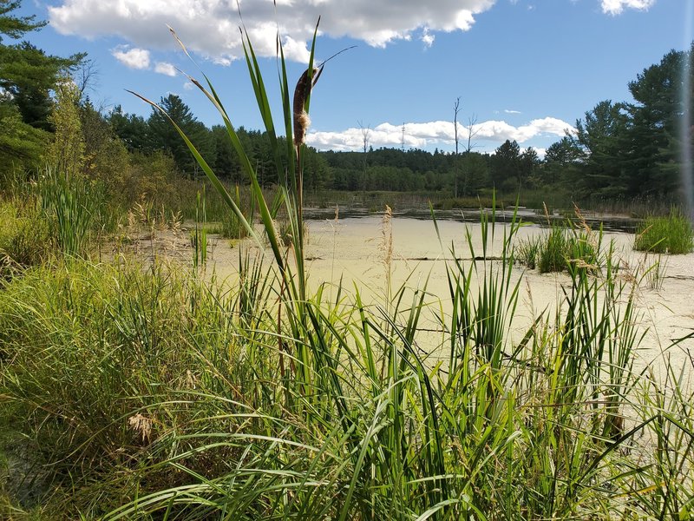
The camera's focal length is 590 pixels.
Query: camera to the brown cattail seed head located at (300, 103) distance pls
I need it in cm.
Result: around 121.1 cm
